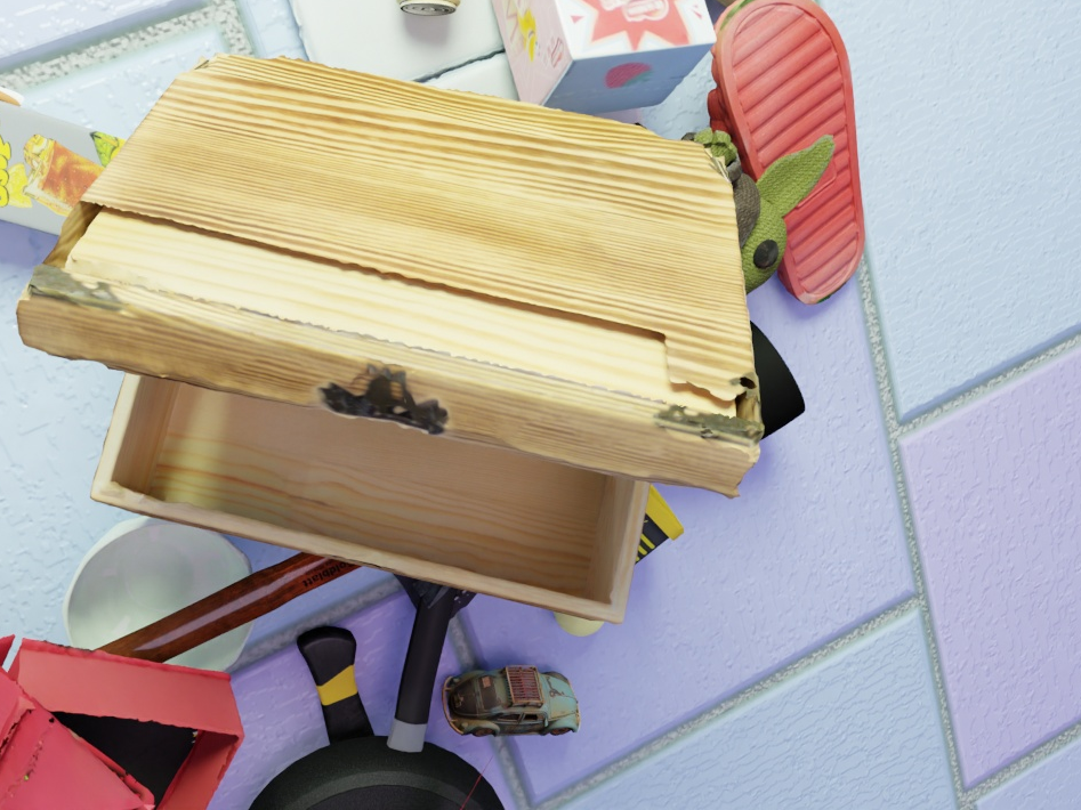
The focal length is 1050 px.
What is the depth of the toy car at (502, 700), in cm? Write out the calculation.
Opposite edges: (443, 701), (577, 699)
True size ≈ 9.9 cm
Size in pixels = √((577 − 443)² + (701 − 699)²) = 134 px
Depth = focal length × true size ÷ size in pixels = 1050 × 9.9 ÷ 134 = 77.6 cm
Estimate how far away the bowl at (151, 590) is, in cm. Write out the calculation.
Opposite edges: (63, 622), (251, 622)
True size ≈ 11.9 cm
Size in pixels = 251 − 63 = 188 px
Depth = focal length × true size ÷ size in pixels = 1050 × 11.9 ÷ 188 = 66.5 cm
